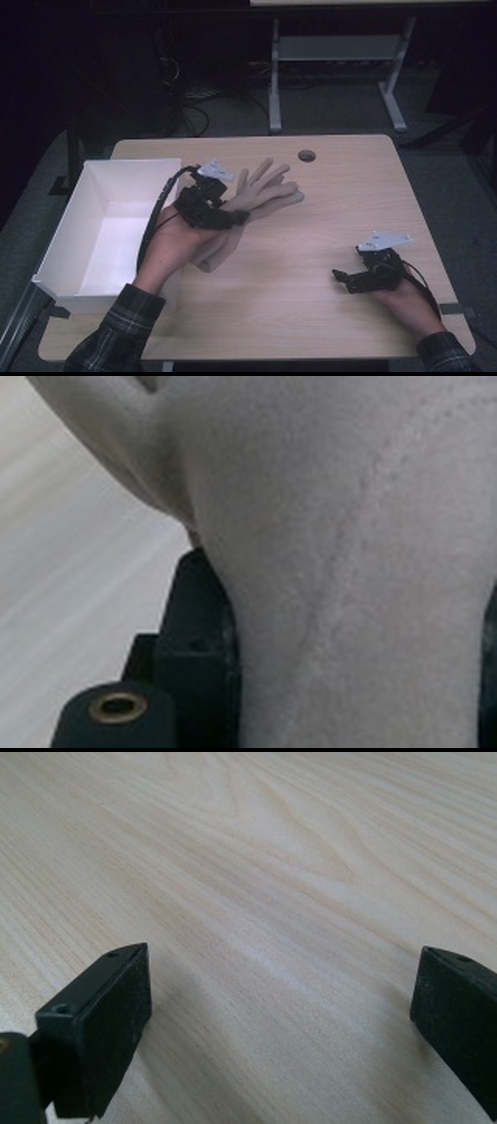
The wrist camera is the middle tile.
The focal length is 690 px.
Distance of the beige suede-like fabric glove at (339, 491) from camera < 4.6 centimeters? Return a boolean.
False
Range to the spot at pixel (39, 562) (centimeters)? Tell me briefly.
In this image, the depth of the spot at pixel (39, 562) is roughly 29 centimeters.
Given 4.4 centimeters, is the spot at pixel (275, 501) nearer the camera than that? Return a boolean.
False
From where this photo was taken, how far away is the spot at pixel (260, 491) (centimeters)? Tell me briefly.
From the viewpoint of this photo, the spot at pixel (260, 491) is 8 centimeters away.
